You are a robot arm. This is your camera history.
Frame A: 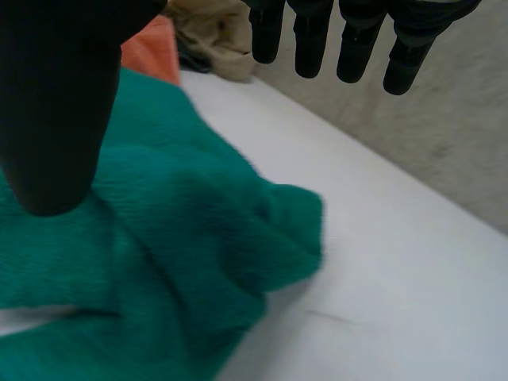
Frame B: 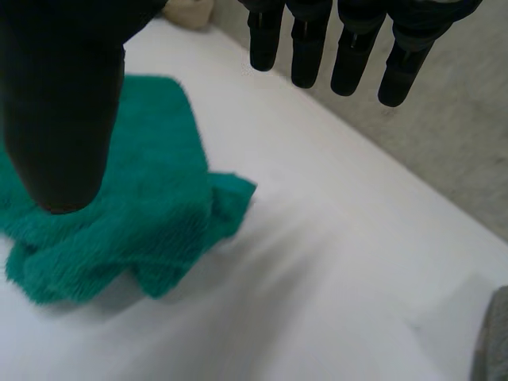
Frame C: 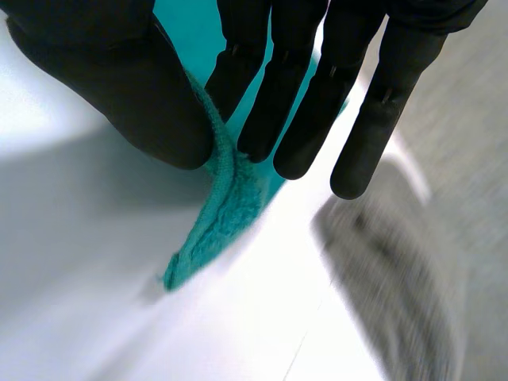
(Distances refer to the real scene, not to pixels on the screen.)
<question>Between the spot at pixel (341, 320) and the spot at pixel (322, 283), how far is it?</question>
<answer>approx. 3.4 centimetres</answer>
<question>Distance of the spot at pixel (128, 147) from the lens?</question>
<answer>approx. 18.6 centimetres</answer>
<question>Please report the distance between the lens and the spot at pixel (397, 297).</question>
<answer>approx. 24.5 centimetres</answer>
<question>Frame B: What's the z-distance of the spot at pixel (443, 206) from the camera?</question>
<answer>approx. 56.7 centimetres</answer>
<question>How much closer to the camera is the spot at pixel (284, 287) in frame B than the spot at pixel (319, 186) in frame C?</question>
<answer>4.1 centimetres</answer>
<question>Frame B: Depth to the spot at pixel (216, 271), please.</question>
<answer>approx. 25.9 centimetres</answer>
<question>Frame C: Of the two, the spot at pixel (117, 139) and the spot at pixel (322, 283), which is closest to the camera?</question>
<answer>the spot at pixel (117, 139)</answer>
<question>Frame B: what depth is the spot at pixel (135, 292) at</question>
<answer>approx. 21.9 centimetres</answer>
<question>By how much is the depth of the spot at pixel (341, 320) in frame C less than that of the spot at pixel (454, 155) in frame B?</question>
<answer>32.1 centimetres</answer>
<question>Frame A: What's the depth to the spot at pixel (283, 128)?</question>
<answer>approx. 60.8 centimetres</answer>
